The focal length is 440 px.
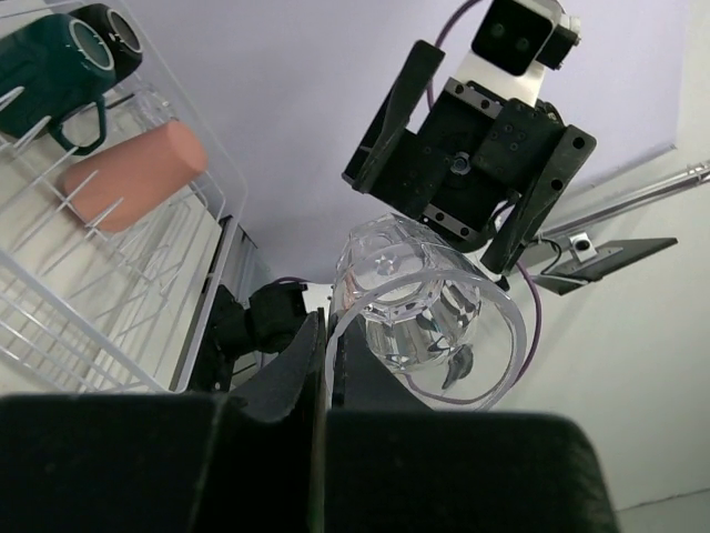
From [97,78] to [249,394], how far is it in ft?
1.42

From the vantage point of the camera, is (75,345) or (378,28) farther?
(378,28)

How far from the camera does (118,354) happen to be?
0.33m

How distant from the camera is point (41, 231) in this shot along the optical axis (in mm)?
433

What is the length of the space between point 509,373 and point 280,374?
8.0 centimetres

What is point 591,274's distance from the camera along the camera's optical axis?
2.550 feet

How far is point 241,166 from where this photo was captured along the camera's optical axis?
0.78 meters

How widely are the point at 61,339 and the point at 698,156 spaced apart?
1.16 metres

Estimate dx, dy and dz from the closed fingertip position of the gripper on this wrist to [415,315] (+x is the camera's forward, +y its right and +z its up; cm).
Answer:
(1.0, 2.9, 0.1)

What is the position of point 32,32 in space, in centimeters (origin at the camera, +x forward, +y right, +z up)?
(37.4, -27.9, 20.5)

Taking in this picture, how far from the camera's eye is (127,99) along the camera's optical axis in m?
0.50

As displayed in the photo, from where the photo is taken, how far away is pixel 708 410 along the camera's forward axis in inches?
63.18

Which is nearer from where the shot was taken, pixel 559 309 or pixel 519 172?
pixel 519 172

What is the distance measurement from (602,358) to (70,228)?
1435mm

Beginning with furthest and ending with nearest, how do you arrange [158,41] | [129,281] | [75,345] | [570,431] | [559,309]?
1. [559,309]
2. [158,41]
3. [129,281]
4. [75,345]
5. [570,431]

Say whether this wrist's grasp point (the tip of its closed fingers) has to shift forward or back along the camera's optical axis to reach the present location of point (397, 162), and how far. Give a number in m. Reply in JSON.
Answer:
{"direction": "forward", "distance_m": 0.147}

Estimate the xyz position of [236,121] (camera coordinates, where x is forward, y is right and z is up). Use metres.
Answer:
(0.728, -0.196, 0.248)

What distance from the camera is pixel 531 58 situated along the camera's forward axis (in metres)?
0.28

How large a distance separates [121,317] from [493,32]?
18.22 inches

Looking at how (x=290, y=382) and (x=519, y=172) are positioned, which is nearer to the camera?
(x=290, y=382)

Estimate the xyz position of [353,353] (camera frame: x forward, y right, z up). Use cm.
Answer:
(10.2, 0.0, -2.0)

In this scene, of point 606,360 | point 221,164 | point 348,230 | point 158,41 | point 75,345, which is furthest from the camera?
point 606,360

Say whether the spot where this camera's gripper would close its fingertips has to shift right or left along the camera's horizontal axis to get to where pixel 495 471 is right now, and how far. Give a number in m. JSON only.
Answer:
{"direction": "right", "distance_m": 0.016}

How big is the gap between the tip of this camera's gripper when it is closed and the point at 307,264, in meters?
0.79

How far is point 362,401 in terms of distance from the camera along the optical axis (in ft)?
0.25

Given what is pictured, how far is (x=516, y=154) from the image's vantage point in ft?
0.93

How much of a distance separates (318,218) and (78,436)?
0.84 meters
